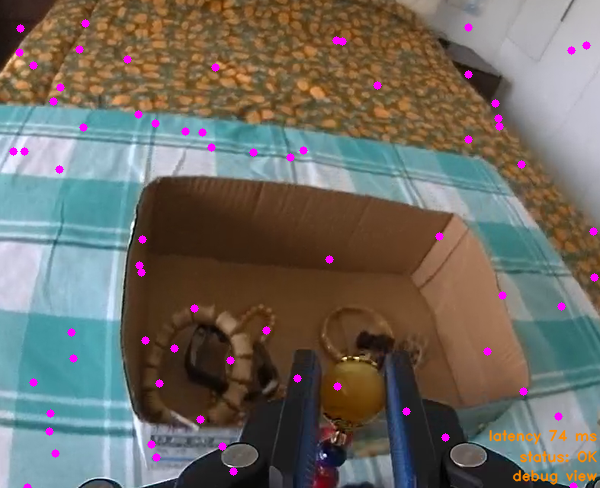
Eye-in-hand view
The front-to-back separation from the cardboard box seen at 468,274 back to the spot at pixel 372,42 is 1.47 m.
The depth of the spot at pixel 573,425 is 0.40 m.
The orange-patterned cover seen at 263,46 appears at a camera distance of 1.57 m.
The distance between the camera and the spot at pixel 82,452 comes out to 0.28 m.
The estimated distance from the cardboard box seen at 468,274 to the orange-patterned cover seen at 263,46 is 1.40 m.
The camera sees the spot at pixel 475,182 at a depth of 0.70 m.
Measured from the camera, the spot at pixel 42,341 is 0.32 m away.
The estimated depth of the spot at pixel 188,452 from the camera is 0.27 m.
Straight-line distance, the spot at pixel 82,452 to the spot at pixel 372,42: 1.96 m.
